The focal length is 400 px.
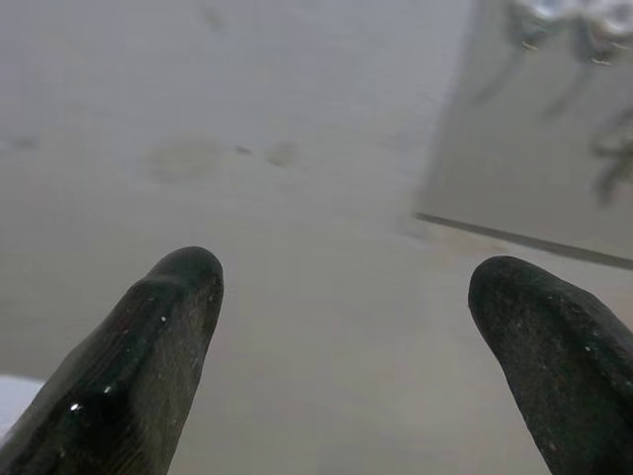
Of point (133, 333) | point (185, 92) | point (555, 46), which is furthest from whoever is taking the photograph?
point (185, 92)

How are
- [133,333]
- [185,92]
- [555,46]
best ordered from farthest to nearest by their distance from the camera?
[185,92] → [555,46] → [133,333]

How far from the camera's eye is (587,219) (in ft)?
1.27

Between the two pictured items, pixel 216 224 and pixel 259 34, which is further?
pixel 216 224

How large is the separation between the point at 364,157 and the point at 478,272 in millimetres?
305

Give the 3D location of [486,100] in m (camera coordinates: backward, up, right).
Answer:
(-0.366, 0.124, 0.151)

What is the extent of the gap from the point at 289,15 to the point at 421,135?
0.536ft

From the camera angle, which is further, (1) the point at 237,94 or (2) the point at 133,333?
(1) the point at 237,94

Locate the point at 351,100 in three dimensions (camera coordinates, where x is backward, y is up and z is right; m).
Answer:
(-0.380, 0.129, 0.029)

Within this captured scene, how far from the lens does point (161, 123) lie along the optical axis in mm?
402

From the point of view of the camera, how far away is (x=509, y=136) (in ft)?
1.22

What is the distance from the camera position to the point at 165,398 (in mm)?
70

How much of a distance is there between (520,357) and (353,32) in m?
0.35

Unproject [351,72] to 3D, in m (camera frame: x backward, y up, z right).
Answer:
(-0.372, 0.152, 0.029)

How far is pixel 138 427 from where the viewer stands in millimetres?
61

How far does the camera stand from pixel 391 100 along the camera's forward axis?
14.81 inches

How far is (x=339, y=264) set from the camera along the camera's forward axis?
1.416 feet

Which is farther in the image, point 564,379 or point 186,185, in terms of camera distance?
point 186,185

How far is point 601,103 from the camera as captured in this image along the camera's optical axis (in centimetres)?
35.5

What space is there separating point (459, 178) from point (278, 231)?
0.19 meters

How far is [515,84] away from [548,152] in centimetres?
7.1

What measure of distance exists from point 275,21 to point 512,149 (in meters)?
0.25

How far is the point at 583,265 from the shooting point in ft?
1.32
